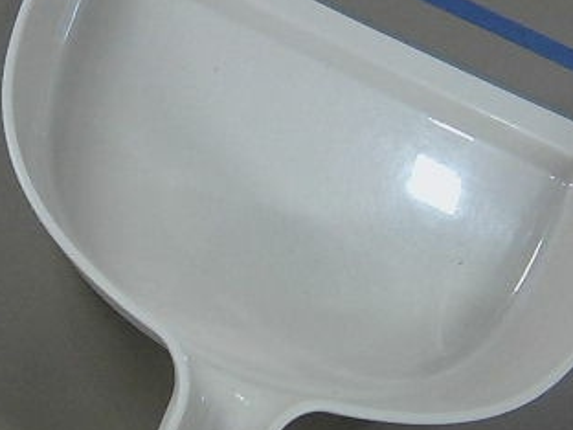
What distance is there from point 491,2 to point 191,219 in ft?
0.546

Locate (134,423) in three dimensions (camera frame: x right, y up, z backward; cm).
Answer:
(-5.2, -7.2, -29.1)

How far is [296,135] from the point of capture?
33.4cm

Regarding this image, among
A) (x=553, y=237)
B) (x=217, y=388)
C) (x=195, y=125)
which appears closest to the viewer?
(x=217, y=388)

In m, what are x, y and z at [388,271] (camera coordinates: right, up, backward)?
(0.038, -0.021, -0.328)

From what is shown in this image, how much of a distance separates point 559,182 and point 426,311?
82mm

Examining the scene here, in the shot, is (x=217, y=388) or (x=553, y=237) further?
(x=553, y=237)

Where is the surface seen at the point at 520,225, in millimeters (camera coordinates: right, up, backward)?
(93, -4, -348)

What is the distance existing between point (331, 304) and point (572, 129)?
5.14 inches

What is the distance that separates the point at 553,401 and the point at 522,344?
1.46 inches

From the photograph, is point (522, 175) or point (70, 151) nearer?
point (70, 151)

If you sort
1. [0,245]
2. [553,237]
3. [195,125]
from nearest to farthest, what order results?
[0,245] < [195,125] < [553,237]

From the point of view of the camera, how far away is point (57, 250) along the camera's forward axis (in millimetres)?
300

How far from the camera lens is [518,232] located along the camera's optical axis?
346 mm

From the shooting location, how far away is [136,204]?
0.310 metres

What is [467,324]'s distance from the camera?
12.98 inches

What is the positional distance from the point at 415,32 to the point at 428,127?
0.043 metres

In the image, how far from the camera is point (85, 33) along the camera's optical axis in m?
0.321

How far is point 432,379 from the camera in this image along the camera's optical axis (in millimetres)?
318

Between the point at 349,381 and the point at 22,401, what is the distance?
115 millimetres

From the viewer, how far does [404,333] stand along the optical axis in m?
0.323

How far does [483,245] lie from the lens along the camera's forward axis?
34.1 centimetres
